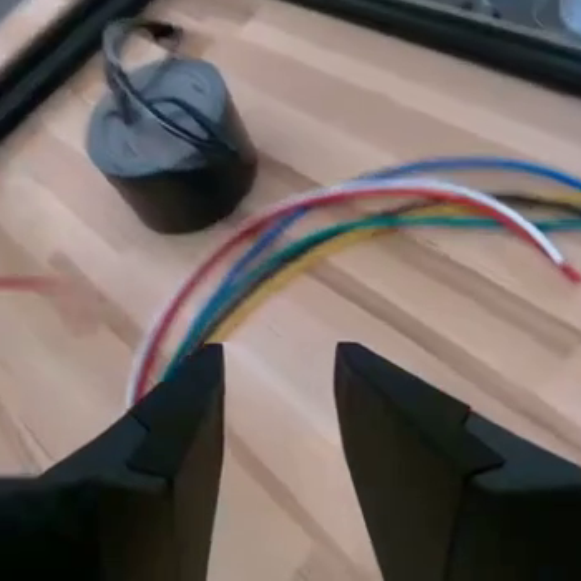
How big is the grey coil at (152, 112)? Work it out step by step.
Physical span ≈ 13.5 cm
Opposite edges: (102, 52), (233, 210)
Span in the image = sqrt((233 - 102)^2 + (210 - 52)^2) = 205 px
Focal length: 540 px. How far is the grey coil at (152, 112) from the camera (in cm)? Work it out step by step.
Depth = focal length * physical span / span in the image = 540 * 13.5 / 205 = 35.6 cm
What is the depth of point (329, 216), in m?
0.366
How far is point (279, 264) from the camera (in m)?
0.359
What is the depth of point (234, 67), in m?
0.472
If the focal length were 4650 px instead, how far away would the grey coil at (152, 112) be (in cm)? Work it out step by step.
Depth = focal length * physical span / span in the image = 4650 * 13.5 / 205 = 306.2 cm
